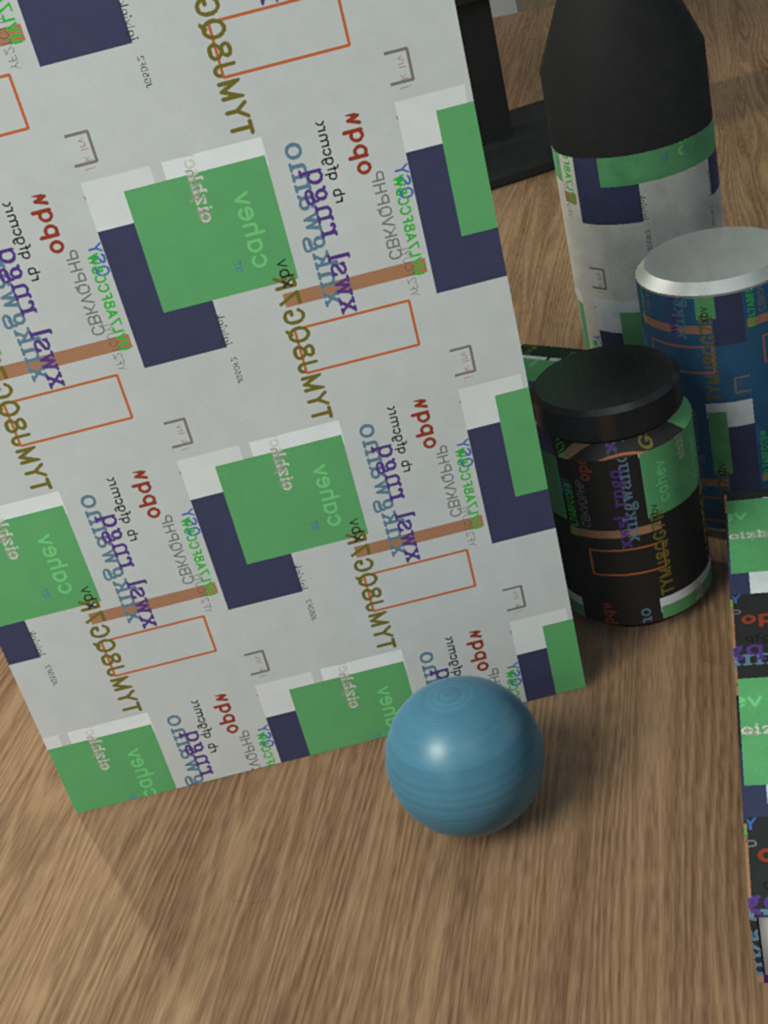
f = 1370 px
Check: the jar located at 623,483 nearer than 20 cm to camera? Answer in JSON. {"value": false}
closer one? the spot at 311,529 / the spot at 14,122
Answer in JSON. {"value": "spot at 14,122"}
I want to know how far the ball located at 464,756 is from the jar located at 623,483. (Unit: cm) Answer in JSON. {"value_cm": 13.5}
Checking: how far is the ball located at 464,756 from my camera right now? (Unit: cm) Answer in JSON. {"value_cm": 45.6}
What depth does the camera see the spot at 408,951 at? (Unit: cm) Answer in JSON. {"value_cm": 45.1}
